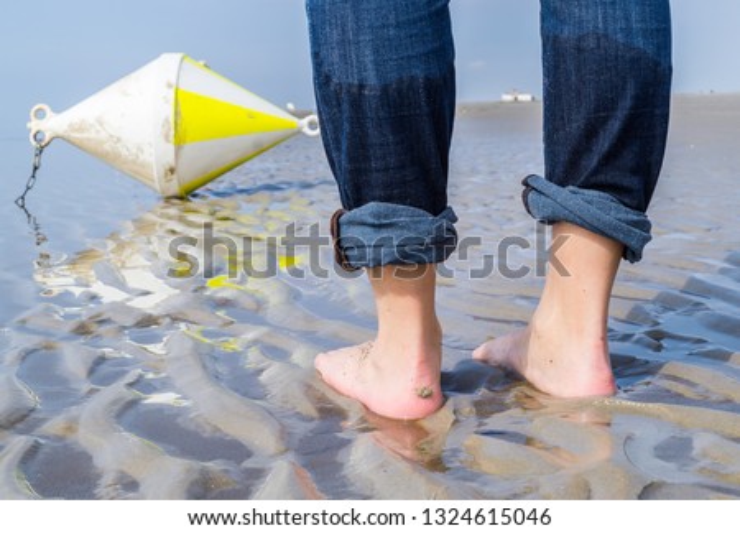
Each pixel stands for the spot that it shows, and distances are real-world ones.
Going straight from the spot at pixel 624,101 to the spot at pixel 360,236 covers 36 centimeters.
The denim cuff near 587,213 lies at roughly 145 centimeters from the camera.
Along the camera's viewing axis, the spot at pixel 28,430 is 149 centimeters out.
